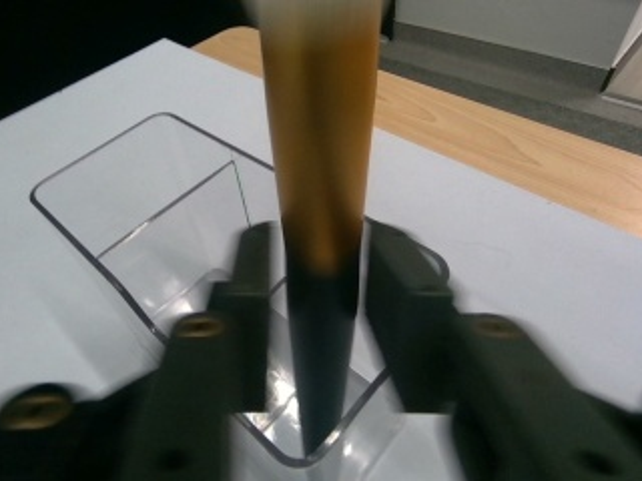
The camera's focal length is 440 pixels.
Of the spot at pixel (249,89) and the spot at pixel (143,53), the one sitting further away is the spot at pixel (143,53).
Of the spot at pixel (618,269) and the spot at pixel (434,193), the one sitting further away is the spot at pixel (434,193).
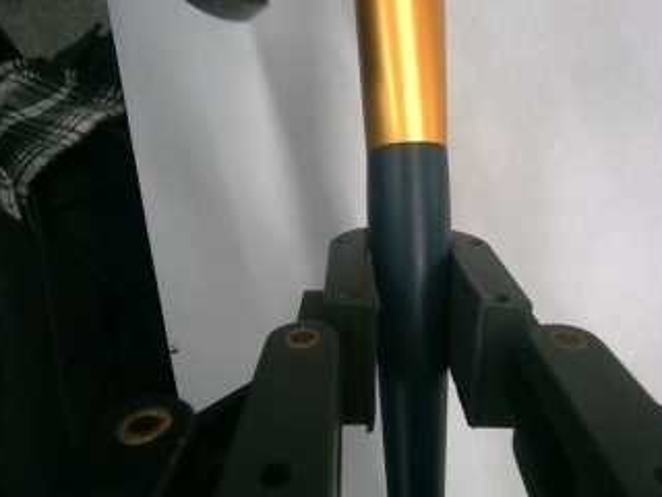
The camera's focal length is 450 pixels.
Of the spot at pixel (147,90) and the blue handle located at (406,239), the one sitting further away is the spot at pixel (147,90).
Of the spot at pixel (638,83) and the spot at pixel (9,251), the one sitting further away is the spot at pixel (9,251).
